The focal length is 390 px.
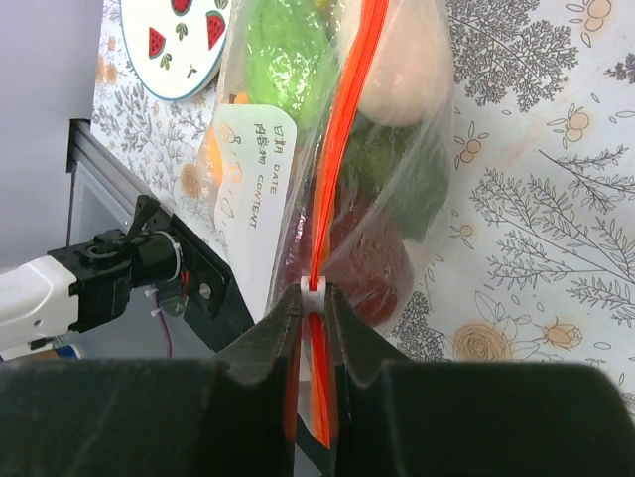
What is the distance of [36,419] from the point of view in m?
0.03

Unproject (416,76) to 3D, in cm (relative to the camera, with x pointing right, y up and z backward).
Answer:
(3.9, 6.6, -15.3)

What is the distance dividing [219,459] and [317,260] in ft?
0.35

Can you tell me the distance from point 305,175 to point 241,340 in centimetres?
7.7

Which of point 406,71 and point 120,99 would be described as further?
point 120,99

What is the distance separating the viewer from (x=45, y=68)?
21.62 inches

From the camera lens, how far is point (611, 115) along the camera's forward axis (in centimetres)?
21.8

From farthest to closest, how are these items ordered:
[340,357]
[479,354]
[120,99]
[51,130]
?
[51,130]
[120,99]
[479,354]
[340,357]

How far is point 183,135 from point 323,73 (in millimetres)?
359

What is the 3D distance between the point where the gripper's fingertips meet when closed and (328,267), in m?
0.01

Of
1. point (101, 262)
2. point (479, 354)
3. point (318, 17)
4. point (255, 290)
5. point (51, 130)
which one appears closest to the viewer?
point (318, 17)

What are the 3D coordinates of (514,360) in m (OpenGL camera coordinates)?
(0.139, -0.083, -0.273)

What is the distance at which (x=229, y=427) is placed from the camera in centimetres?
3.6

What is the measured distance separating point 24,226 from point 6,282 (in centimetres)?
39.1

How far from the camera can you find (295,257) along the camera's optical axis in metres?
0.16

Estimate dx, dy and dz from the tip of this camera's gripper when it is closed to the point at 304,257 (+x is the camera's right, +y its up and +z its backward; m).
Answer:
(-0.004, 0.013, -0.005)

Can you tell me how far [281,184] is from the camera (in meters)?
0.16

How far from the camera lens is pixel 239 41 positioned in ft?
0.56

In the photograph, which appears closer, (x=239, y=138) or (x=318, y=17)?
(x=318, y=17)

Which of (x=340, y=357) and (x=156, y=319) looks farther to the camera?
(x=156, y=319)

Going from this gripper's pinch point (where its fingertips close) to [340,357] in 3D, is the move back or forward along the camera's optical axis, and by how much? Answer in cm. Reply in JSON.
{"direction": "back", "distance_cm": 6.8}

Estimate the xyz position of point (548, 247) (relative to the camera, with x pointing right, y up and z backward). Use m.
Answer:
(0.148, -0.003, -0.248)

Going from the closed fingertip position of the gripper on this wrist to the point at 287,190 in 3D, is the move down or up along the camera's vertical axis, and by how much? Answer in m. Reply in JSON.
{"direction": "up", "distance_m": 0.041}

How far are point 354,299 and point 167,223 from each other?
1.280 feet

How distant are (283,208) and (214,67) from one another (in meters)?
0.28

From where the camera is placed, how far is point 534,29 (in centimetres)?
23.3

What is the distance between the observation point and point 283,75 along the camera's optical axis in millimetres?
156
